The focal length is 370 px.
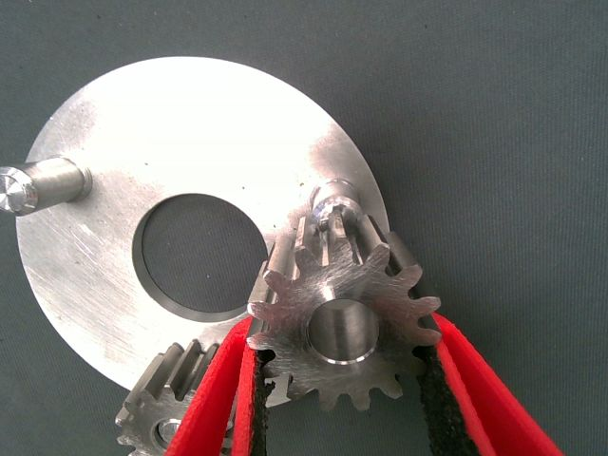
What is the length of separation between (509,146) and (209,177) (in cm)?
10.2

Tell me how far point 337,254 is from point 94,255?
0.348 feet

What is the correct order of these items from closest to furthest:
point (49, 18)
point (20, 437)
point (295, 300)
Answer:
point (295, 300) → point (49, 18) → point (20, 437)

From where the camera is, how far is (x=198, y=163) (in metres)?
0.122

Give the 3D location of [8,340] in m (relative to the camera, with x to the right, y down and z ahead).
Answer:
(-0.127, 0.045, 0.154)

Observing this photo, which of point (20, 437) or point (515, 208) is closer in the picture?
point (515, 208)

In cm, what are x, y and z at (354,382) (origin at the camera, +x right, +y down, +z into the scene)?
(1.0, 3.2, 7.9)

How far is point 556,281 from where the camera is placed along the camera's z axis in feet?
0.451

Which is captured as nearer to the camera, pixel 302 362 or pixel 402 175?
pixel 302 362

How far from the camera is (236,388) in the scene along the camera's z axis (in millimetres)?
77

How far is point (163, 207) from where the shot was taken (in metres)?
0.134

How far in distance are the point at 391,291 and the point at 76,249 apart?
119 mm

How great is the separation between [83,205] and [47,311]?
0.049m

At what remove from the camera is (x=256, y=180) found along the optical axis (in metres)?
0.124

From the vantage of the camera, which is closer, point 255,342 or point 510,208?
point 255,342

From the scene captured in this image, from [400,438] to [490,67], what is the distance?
15.3 centimetres

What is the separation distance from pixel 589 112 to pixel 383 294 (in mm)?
106

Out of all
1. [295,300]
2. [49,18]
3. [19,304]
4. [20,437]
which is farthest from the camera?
[20,437]

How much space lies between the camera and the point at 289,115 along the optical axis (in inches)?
4.61

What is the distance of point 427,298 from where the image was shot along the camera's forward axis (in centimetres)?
7.2

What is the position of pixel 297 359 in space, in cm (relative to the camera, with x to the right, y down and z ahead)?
(-0.2, 2.6, 7.7)

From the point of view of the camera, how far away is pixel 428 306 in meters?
0.073

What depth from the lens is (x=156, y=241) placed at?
13.9cm
